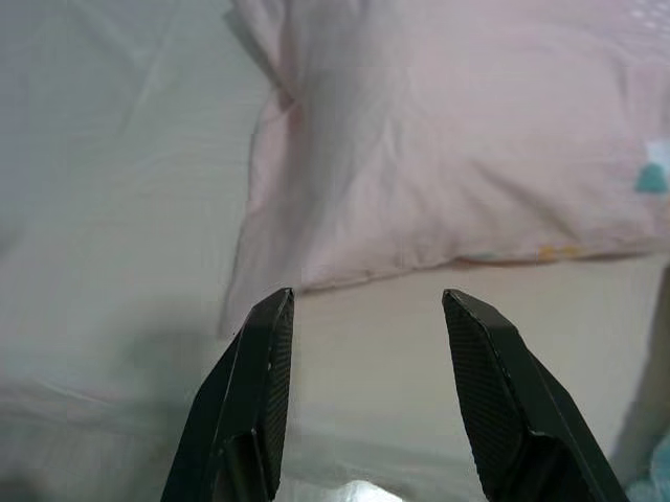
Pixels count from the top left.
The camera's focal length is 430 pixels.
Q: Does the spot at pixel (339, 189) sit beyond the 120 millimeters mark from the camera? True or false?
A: true
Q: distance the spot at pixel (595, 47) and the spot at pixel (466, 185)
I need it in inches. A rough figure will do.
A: about 5 inches
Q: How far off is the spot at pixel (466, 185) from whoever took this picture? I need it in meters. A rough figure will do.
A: about 0.27 meters
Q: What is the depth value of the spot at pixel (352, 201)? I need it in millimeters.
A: about 262 millimeters
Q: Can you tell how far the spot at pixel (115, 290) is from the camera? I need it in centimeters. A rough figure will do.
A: about 36 centimeters
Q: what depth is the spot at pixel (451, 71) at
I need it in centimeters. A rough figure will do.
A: about 27 centimeters
